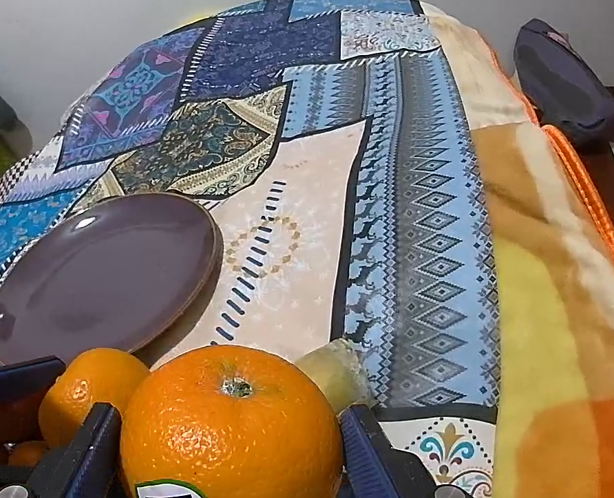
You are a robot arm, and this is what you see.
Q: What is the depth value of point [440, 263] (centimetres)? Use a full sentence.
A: Looking through the camera, point [440, 263] is about 22.4 cm away.
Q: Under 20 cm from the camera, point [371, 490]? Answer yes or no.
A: Yes.
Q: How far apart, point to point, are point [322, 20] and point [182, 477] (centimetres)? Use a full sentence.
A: In the real scene, point [322, 20] and point [182, 477] are separated by 60.6 cm, point to point.
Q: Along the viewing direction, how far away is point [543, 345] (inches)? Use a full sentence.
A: In camera coordinates, point [543, 345] has a depth of 7.2 in.
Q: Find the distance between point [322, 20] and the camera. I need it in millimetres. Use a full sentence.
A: From the lens, point [322, 20] is about 550 mm away.
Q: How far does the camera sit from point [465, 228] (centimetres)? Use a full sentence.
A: Looking through the camera, point [465, 228] is about 22.8 cm away.
